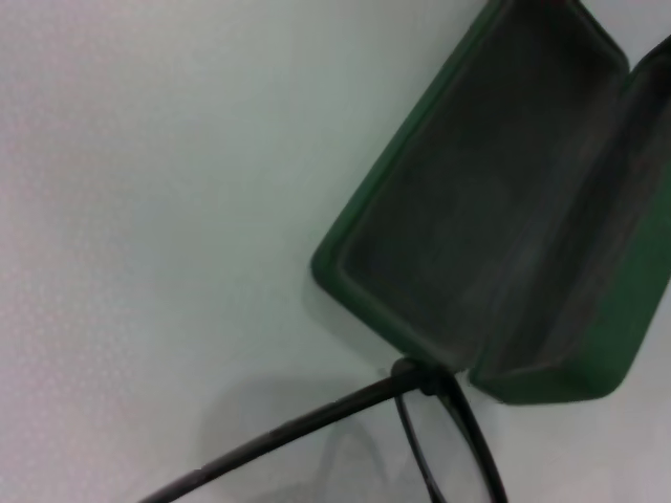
Which one is more in the foreground, the surface at <430, 347> or the surface at <83, 155>? -> The surface at <83, 155>
How much distance lies between the surface at <165, 333> and the surface at <185, 354>, point to point? [cm] A rough figure will do. Spell it out. -> One centimetre
Give me the range from the camera to the surface at <216, 451>. [cm] A rough figure will do. Spell it out. -> Twenty centimetres
is the surface at <185, 354> further away than 11 centimetres from cam -> Yes
Tell me the distance from the viewpoint to the surface at <147, 428>. [cm] A rough figure will do. Spell it out. -> Nineteen centimetres
How far is it from the surface at <216, 451> over to the surface at <83, 155>? [cm] A rough figure will do. Spell it out. -> Ten centimetres
Could you estimate how far the surface at <165, 333> is from the camera? [cm] A rough figure will do. Spell it out. -> Nineteen centimetres
Give me the depth of the surface at <649, 306>. [cm] A rough figure will do. Spell it out. -> Seventeen centimetres
